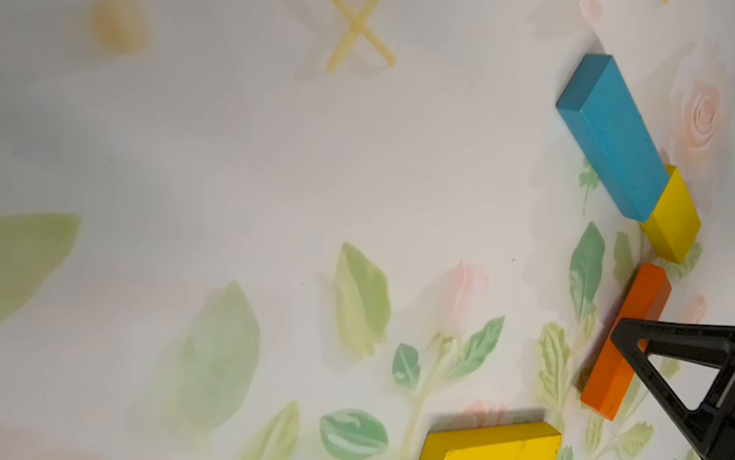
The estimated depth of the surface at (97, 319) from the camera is 6 in.
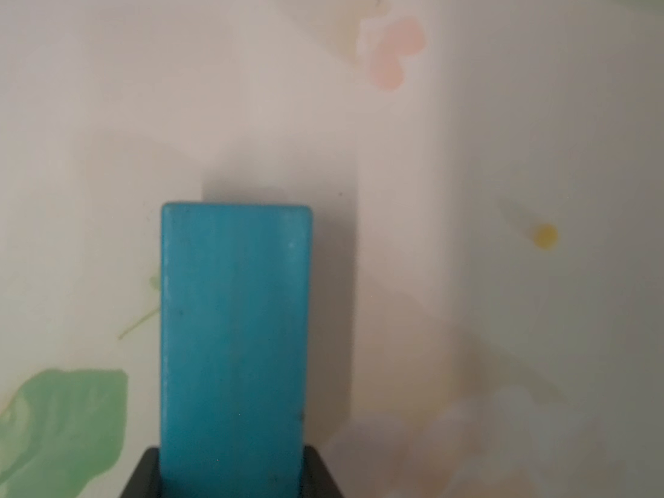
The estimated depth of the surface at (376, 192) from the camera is 4 in.
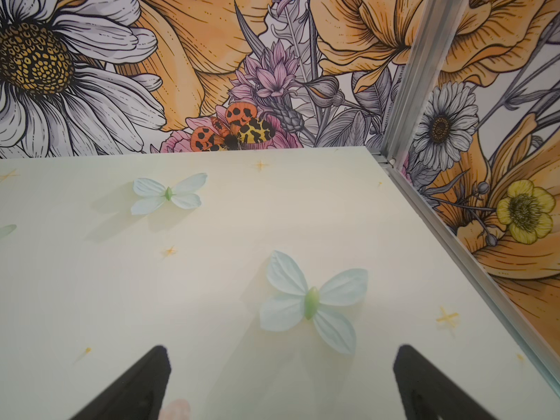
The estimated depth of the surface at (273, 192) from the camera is 13 in.
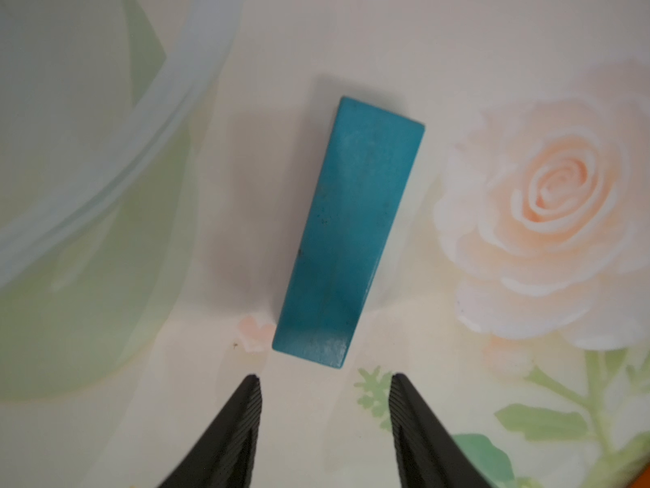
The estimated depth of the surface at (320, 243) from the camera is 4 in.
